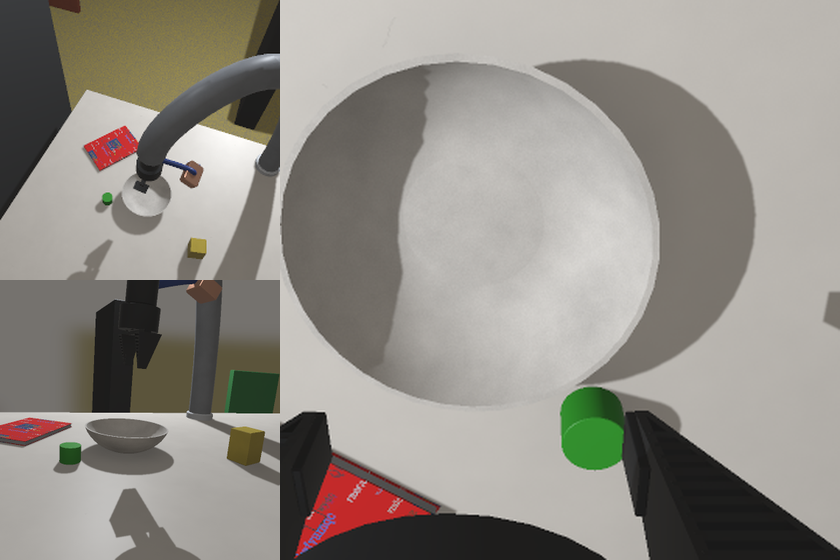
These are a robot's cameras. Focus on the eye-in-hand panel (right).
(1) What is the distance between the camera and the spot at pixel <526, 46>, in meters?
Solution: 0.276 m
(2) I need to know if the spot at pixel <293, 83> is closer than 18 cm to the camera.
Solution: no
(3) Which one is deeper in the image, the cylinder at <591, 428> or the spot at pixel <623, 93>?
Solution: the cylinder at <591, 428>
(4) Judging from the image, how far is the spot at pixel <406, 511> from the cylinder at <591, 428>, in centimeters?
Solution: 13.3 cm
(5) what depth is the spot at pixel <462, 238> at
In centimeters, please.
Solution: 31.0 cm
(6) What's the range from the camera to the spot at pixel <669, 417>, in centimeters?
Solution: 36.4 cm
